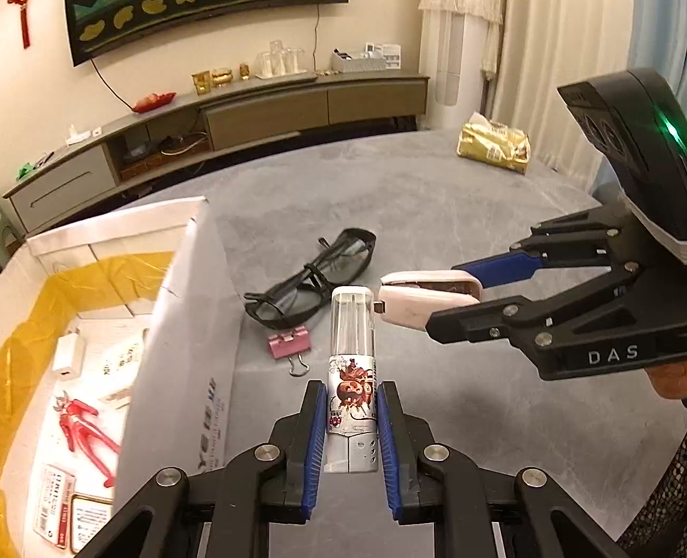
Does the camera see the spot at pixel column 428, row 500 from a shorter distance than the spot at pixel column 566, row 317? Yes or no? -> yes
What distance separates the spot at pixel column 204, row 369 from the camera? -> Looks like 17.7 cm.
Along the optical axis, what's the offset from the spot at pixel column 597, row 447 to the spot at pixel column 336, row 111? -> Just about 128.2 cm.
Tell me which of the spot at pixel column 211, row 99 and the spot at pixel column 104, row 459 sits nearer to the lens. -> Closer: the spot at pixel column 104, row 459
